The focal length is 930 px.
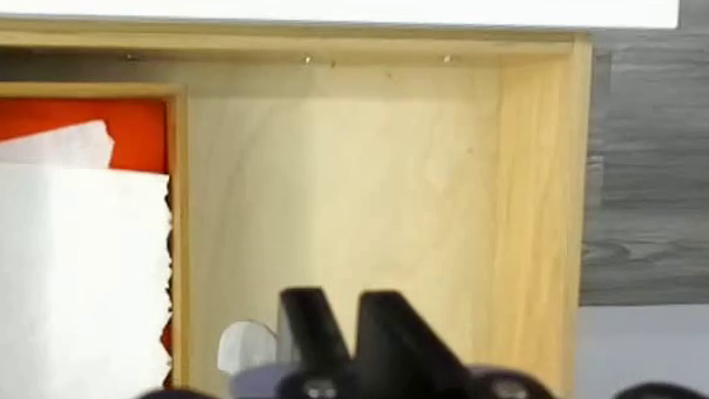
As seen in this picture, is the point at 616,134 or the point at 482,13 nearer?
the point at 482,13

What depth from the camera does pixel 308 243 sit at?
1.879 ft

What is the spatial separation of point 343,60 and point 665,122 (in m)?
1.015

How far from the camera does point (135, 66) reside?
1.652 ft

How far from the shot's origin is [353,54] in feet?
1.781

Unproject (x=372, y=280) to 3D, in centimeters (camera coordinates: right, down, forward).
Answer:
(1.0, 5.0, 58.6)

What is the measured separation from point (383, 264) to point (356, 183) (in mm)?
53

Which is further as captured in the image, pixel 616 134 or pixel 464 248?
pixel 616 134

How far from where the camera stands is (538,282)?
1.818 feet

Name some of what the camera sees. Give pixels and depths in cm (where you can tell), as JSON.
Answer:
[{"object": "wooden insert", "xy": [188, 220]}, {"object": "open drawer", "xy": [381, 181], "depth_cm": 58.4}]

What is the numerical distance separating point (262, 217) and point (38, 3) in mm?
198

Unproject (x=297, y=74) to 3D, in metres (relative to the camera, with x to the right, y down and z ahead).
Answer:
(-0.035, -0.074, 0.564)

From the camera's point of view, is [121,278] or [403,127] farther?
[403,127]

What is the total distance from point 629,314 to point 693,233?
7.48 inches

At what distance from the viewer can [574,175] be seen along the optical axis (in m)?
0.537

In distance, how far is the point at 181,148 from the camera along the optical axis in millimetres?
488

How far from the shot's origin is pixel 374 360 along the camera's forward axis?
6.64 inches

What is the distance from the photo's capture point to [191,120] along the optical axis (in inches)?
21.54
